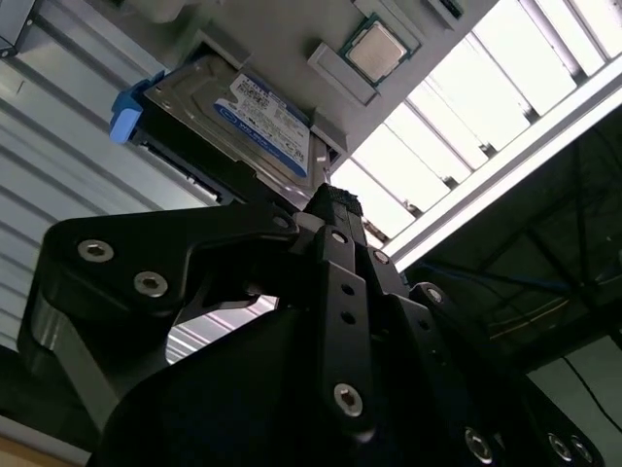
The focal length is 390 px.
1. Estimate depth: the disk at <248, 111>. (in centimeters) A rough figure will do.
Approx. 22 cm
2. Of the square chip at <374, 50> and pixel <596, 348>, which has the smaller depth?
The square chip at <374, 50>
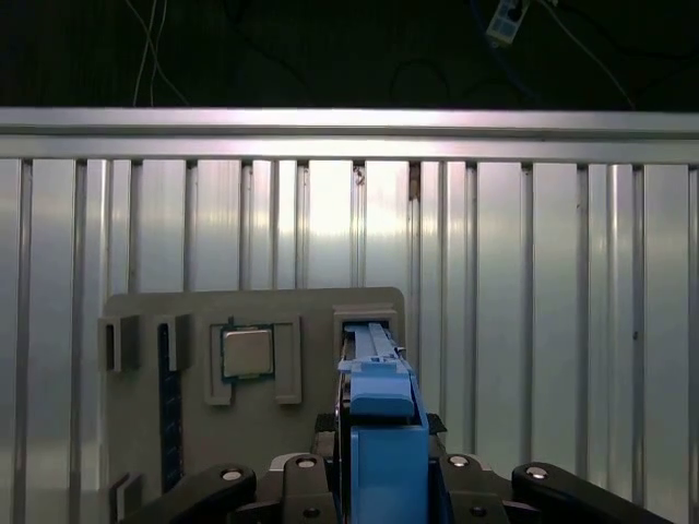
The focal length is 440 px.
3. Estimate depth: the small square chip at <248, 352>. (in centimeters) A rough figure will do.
Approx. 29 cm
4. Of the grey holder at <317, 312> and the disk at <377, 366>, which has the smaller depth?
The disk
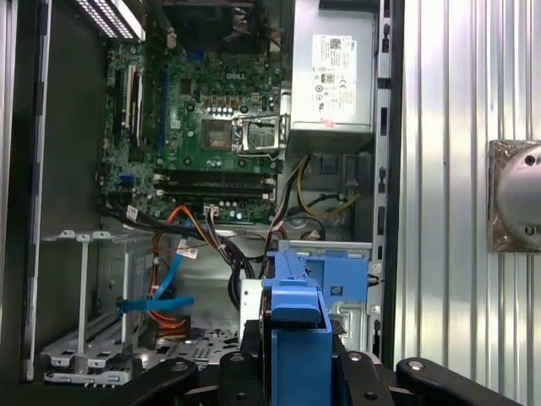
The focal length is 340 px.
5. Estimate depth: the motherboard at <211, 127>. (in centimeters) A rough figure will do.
Approx. 46 cm
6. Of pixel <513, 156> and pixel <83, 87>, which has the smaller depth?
Pixel <83, 87>
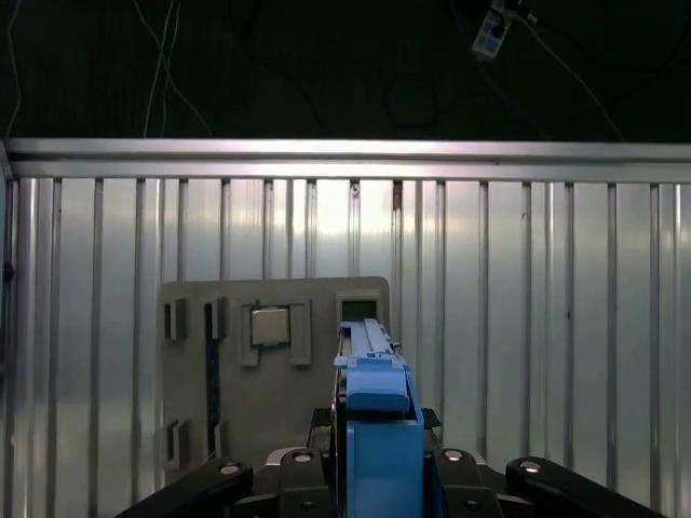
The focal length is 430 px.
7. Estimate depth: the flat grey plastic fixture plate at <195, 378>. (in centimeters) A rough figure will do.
Approx. 39 cm
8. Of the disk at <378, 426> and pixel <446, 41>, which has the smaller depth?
The disk at <378, 426>
